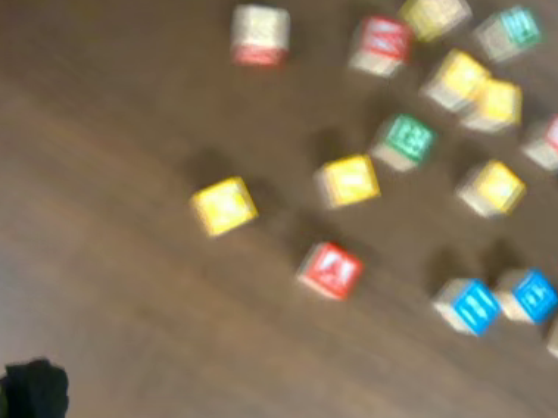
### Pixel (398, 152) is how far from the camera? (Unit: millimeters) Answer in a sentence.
Pixel (398, 152) sits 358 millimeters from the camera.

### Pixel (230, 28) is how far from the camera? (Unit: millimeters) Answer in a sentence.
Pixel (230, 28) sits 381 millimeters from the camera.

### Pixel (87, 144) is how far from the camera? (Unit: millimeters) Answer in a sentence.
Pixel (87, 144) sits 351 millimeters from the camera.

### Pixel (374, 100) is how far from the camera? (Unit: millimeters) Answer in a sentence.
Pixel (374, 100) sits 393 millimeters from the camera.

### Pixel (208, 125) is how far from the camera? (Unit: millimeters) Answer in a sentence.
Pixel (208, 125) sits 367 millimeters from the camera.

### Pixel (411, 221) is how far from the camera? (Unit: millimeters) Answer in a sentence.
Pixel (411, 221) sits 383 millimeters from the camera.

